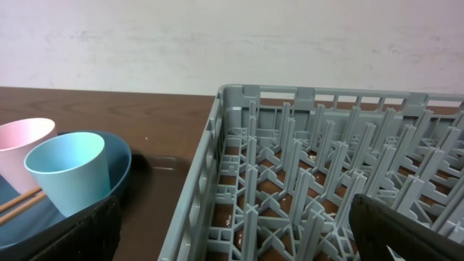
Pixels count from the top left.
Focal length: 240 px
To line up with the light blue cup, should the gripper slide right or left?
left
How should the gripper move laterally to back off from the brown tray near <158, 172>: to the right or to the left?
right
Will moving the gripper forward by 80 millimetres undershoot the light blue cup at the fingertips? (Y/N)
Y
